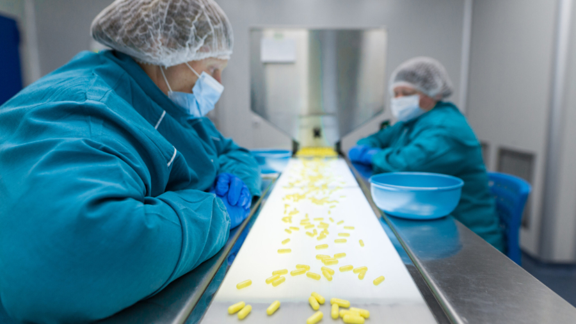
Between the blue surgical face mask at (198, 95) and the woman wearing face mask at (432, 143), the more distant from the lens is the woman wearing face mask.
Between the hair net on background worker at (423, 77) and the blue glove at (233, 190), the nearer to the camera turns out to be the blue glove.
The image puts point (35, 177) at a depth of 0.45 metres.
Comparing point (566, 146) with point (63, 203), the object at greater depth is point (566, 146).
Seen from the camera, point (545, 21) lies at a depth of 1.63 metres.
